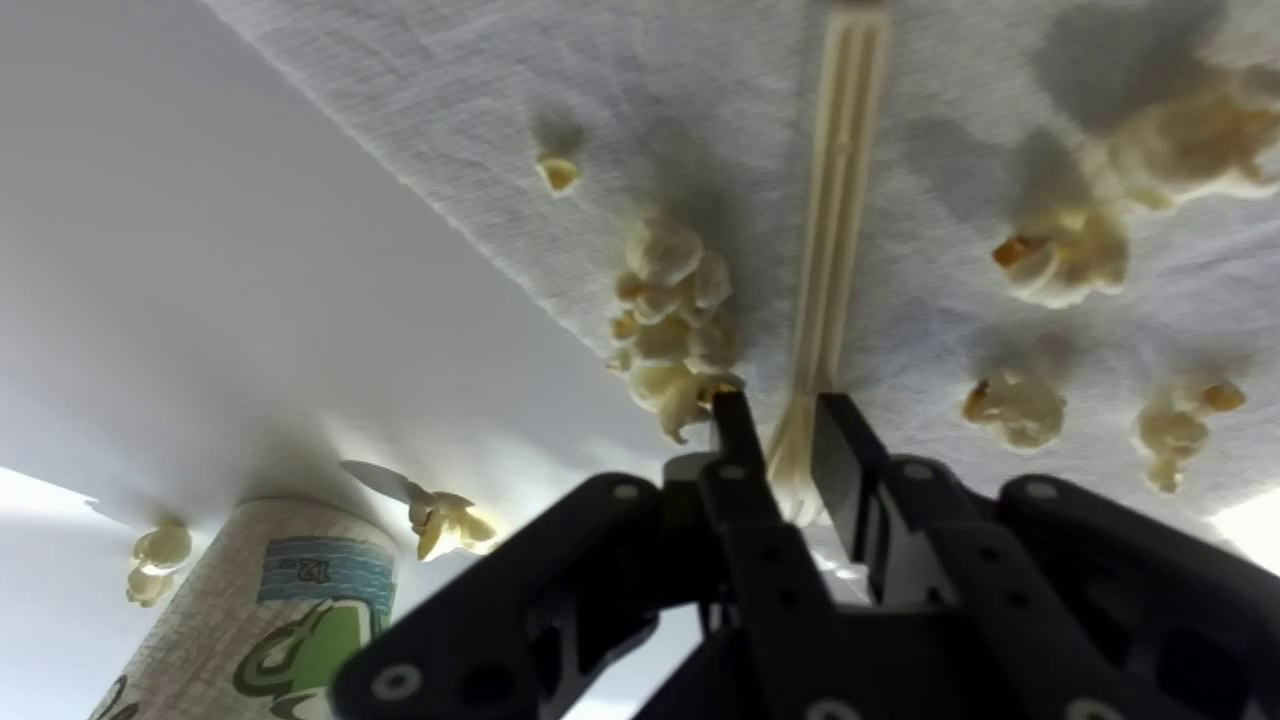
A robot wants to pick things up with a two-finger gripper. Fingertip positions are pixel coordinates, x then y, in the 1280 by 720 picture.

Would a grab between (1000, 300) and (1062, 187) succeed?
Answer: Yes

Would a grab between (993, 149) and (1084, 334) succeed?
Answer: Yes

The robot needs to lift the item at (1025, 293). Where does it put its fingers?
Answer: [[1041, 317], [1073, 176]]

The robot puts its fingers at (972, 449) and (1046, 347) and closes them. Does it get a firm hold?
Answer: Yes

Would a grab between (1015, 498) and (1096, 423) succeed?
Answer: No

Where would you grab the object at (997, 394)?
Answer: [[977, 445], [1054, 354]]

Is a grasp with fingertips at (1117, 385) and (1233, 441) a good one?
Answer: Yes

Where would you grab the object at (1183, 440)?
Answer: [[1129, 387], [1222, 438]]

